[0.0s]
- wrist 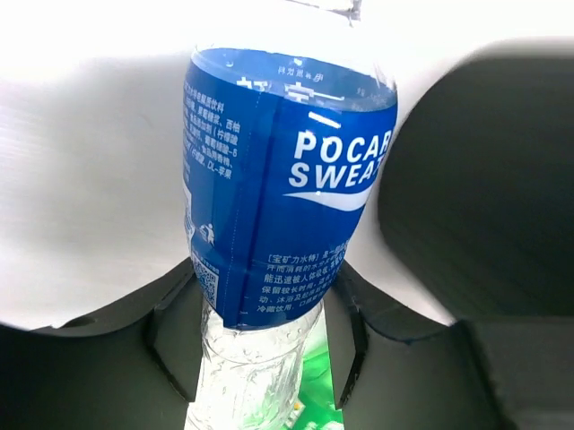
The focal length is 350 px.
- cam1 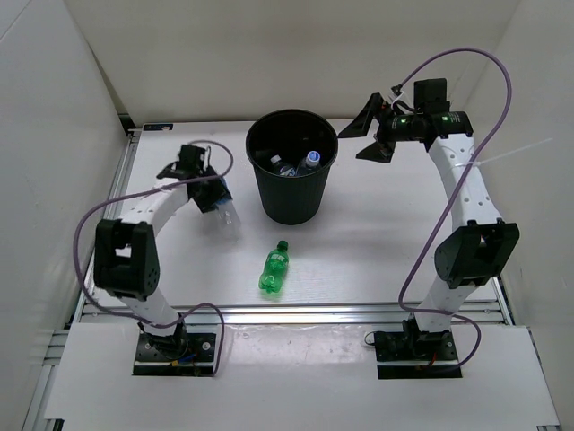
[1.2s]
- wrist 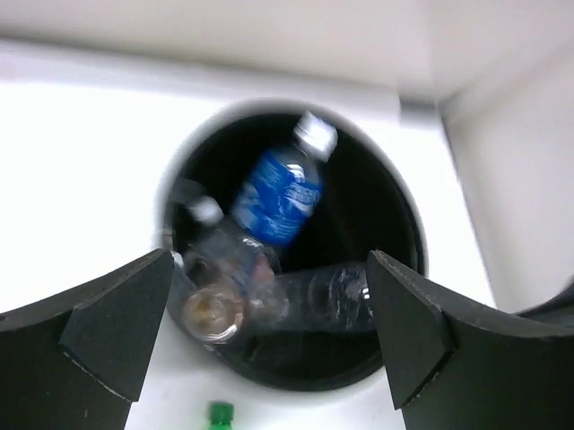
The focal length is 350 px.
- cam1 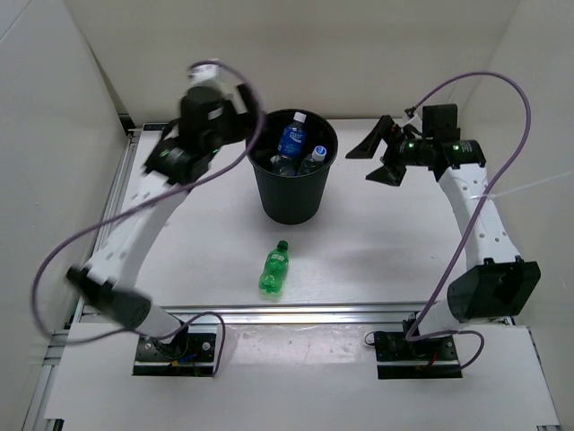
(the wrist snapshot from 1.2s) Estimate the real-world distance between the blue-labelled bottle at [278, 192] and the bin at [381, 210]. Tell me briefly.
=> approx 11.3 cm
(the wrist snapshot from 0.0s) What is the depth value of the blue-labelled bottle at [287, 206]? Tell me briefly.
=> Roughly 7.7 cm from the viewpoint.
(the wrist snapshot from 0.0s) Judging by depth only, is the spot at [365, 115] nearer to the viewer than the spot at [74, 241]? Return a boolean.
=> True
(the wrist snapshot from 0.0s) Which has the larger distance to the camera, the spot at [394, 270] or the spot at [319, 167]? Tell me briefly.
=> The spot at [394, 270].
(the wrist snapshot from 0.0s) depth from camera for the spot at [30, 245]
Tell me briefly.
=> The spot at [30, 245] sits about 17.4 cm away.
